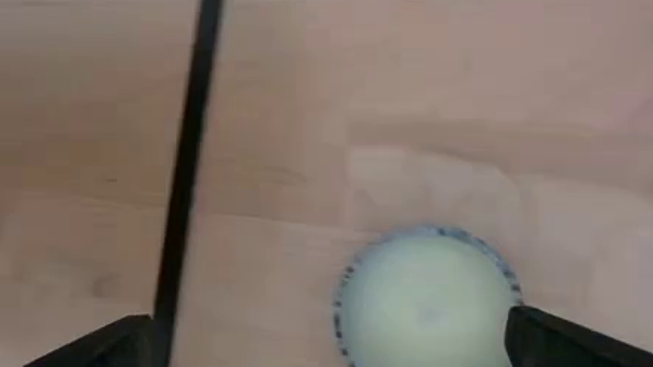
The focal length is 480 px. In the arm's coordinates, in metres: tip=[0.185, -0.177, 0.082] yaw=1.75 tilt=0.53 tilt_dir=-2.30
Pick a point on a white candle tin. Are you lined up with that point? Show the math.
White candle tin: at (427, 317)
Where the gripper would land: (372, 309)
Error right in the image: about 0.018 m
Error up in the image: about -0.002 m
Image right, in the arm's axes = (cos(yaw), sin(yaw)) = (cos(1.75), sin(1.75)) = (-0.178, 0.984)
Image up, in the arm's axes = (-sin(yaw), cos(yaw)) = (-0.984, -0.178)
Move = error right * image right + error up * image up = 0.018 * (-0.178, 0.984) + (-0.002) * (-0.984, -0.178) = (-0.001, 0.018) m
Target = tip + move = (0.185, -0.177) + (-0.001, 0.018) = (0.184, -0.159) m
Distance to move = sqrt((-0.001)^2 + 0.018^2) = 0.018 m
Lined up (within 0.02 m)? 0.018 < 0.02, so yes
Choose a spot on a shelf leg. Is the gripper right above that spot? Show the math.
Shelf leg: at (185, 169)
Where the gripper would land: (372, 309)
Error right in the image: about -0.092 m
Error up in the image: about 0.059 m
Image right, in the arm's axes = (cos(yaw), sin(yaw)) = (cos(1.75), sin(1.75)) = (-0.178, 0.984)
Image up, in the arm's axes = (-sin(yaw), cos(yaw)) = (-0.984, -0.178)
Move = error right * image right + error up * image up = -0.092 * (-0.178, 0.984) + 0.059 * (-0.984, -0.178) = (-0.042, -0.101) m
Target = tip + move = (0.185, -0.177) + (-0.042, -0.101) = (0.143, -0.278) m
Distance to move = sqrt((-0.042)^2 + (-0.101)^2) = 0.109 m
Lined up (within 0.02 m)? 0.109 >= 0.02, so no
